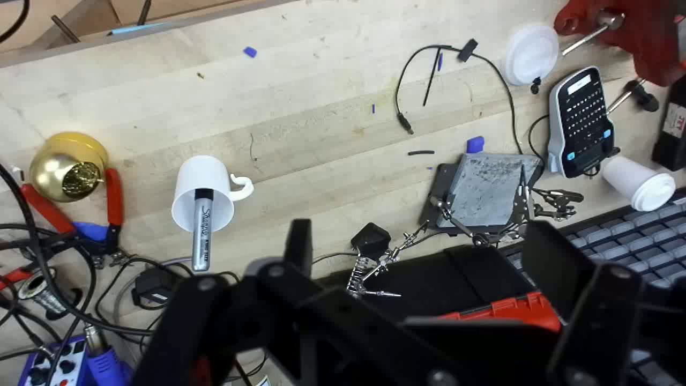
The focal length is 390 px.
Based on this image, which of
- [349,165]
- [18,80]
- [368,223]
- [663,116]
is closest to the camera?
[18,80]

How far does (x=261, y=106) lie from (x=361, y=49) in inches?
5.92

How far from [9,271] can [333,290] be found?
0.654 meters

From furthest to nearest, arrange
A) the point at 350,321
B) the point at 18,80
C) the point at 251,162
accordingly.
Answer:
the point at 251,162 > the point at 18,80 > the point at 350,321

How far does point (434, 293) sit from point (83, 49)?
61.0 cm

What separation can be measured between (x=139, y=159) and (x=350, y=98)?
0.290m

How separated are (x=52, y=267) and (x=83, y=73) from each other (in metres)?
0.304

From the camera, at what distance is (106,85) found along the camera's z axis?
1.475 feet

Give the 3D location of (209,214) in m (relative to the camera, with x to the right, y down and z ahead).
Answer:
(-0.172, 0.026, 0.498)

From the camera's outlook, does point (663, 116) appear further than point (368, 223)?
Yes

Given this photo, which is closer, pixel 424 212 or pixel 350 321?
pixel 350 321

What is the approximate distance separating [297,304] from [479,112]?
594 mm

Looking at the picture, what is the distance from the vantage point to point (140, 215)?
1.837 feet

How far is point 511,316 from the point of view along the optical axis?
643mm

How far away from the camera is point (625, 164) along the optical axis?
747 mm

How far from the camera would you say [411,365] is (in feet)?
0.238

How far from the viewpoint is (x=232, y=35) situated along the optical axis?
0.457 metres

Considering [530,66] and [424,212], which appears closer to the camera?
[530,66]

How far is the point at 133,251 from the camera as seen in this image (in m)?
0.592

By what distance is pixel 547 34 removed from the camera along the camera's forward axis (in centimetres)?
56.3

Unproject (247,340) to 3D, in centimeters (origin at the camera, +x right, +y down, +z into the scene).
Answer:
(-2.9, 4.3, 11.4)

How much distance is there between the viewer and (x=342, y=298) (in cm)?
9.5

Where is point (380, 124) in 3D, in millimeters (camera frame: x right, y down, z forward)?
(52, -104, 584)
